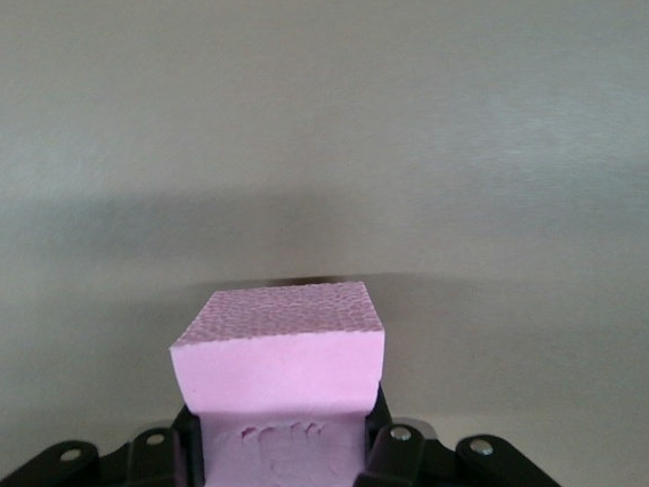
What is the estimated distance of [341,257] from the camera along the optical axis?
0.206 m

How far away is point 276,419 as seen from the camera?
0.418 feet

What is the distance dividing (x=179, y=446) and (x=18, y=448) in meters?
0.177

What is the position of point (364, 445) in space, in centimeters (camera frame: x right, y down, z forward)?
(1.2, 5.9, 12.9)

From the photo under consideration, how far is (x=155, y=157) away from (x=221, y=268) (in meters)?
0.060

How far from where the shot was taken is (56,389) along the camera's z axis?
0.222 m

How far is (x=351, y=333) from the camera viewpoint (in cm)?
12.1

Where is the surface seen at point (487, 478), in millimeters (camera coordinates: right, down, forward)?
(36, 52, 97)

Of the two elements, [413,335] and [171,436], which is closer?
[171,436]

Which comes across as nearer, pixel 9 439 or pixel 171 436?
pixel 171 436

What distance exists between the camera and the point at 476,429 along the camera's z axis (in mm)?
214

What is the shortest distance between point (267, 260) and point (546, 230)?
0.128m

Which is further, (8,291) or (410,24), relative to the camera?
(8,291)

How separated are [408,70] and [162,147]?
117 millimetres

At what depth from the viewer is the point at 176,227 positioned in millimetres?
208

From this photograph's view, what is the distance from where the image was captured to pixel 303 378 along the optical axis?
124 mm

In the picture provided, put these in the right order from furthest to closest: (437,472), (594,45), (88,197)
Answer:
(88,197) > (594,45) > (437,472)

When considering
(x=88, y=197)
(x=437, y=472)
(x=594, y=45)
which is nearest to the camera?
(x=437, y=472)

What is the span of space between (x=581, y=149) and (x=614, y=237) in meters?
0.042

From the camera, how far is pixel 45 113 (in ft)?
0.667

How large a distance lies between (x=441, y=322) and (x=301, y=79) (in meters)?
0.129

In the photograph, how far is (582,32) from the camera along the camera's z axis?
18.7cm

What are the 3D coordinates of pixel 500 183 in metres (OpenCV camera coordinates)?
(0.079, -0.027, 0.197)
